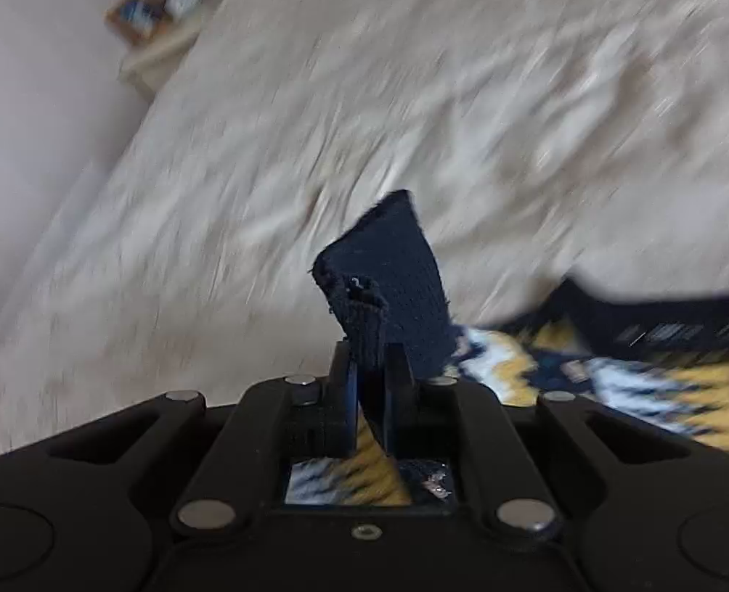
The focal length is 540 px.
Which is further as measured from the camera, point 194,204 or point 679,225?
point 194,204

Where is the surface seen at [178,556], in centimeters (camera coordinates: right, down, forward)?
(-2.0, 2.9, 5.3)

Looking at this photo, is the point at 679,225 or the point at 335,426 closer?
the point at 335,426

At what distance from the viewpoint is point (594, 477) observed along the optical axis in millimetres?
66

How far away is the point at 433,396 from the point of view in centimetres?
10.2

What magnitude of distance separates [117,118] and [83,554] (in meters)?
1.681

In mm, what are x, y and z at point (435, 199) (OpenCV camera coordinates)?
(56, -76, 423)

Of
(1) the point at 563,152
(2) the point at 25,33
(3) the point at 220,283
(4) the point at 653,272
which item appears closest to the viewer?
(4) the point at 653,272

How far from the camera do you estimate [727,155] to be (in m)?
0.304

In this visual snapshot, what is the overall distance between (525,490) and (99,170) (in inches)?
64.31

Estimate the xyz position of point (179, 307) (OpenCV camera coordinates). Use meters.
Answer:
(-0.178, 0.014, 0.504)

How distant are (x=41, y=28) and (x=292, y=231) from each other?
1299mm

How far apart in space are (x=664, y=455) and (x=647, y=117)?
37.0 cm

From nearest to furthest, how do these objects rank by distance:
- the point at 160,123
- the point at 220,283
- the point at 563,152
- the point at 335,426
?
the point at 335,426 → the point at 563,152 → the point at 220,283 → the point at 160,123

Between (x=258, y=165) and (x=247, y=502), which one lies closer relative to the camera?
(x=247, y=502)

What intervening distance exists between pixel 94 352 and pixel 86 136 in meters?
1.123

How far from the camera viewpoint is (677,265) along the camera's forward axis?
0.952 feet

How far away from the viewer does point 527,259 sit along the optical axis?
351mm

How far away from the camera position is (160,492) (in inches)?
2.77

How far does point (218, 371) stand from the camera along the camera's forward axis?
16.91 inches

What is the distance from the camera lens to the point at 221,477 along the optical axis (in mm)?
67

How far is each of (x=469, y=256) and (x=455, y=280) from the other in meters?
0.021

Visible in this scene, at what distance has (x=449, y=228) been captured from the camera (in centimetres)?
39.9
